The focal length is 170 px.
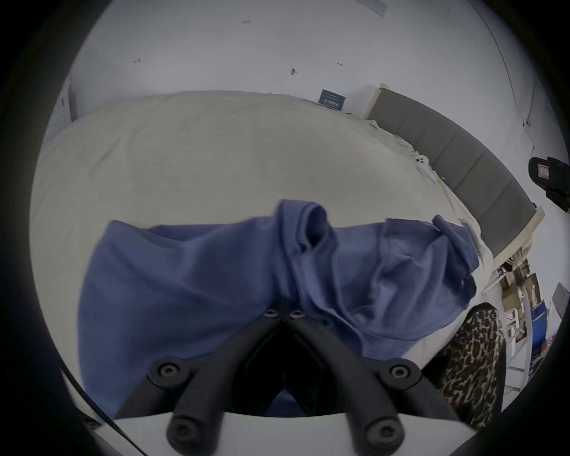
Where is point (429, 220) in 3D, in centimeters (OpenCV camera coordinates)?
(32.3, -1.9, 28.7)

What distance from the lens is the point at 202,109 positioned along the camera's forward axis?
1.128 ft

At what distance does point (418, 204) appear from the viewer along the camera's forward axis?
12.17 inches

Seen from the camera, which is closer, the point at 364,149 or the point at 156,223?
the point at 156,223

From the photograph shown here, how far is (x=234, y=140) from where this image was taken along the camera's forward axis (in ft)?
0.84

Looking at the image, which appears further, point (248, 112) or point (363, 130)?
point (363, 130)

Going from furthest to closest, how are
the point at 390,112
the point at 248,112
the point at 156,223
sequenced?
the point at 390,112, the point at 248,112, the point at 156,223

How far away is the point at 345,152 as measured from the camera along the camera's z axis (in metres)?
0.35

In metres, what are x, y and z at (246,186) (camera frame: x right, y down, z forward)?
(-0.047, -0.049, 0.193)

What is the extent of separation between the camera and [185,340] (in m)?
0.08

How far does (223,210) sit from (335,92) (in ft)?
3.88

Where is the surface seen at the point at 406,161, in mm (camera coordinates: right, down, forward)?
(438, -242, 476)

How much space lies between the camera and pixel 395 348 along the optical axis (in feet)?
0.34

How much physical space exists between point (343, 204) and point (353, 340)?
6.64 inches

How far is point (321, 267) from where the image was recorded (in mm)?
129

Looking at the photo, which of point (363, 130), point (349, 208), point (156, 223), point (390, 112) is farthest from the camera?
point (390, 112)

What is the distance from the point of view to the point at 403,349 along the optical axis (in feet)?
0.34

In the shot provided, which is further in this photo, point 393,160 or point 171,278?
point 393,160

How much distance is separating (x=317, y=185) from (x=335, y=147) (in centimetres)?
17.8

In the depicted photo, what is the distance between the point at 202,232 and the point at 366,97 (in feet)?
4.50

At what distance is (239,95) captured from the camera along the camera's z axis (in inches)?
21.95

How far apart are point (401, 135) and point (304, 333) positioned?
3.386 ft

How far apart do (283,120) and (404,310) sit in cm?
46.2
